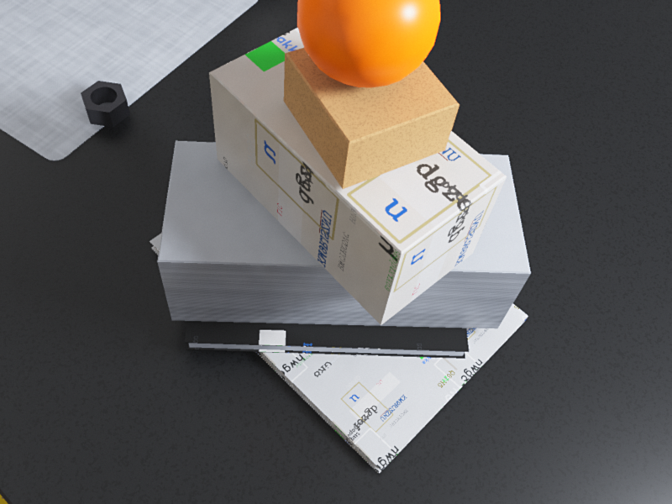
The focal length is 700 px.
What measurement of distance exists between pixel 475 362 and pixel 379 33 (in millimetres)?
252

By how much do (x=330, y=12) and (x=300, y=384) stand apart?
0.796ft

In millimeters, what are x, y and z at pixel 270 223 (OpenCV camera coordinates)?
(-38, -16, 411)

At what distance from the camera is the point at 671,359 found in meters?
0.49

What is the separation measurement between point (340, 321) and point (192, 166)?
0.442 ft

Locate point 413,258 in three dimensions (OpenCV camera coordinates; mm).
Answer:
(37, 3, 338)

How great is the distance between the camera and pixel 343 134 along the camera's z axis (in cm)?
31.2

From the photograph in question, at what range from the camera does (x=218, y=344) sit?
1.477ft

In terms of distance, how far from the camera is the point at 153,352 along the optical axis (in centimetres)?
46.0

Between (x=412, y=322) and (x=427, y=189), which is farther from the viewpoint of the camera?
(x=412, y=322)

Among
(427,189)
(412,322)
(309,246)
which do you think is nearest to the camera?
(427,189)

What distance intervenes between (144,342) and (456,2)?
1.466ft

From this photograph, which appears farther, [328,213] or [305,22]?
[328,213]

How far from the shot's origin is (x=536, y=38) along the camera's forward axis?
0.66 meters

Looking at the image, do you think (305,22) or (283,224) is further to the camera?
(283,224)

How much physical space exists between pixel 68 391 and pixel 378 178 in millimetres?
246

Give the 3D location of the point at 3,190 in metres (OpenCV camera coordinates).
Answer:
(-0.246, -0.046, 0.521)

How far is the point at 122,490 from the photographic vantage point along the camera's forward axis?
41.2cm

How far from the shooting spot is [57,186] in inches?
20.75

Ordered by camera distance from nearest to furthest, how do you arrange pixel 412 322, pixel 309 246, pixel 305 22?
pixel 305 22 < pixel 309 246 < pixel 412 322

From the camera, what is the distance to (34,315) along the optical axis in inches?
18.42

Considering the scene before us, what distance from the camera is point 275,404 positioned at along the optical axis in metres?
0.45

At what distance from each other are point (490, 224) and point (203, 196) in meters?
0.17
